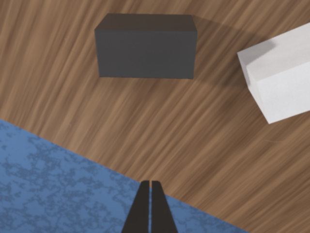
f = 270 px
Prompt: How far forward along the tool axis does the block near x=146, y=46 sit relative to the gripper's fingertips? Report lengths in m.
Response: roughly 0.072 m

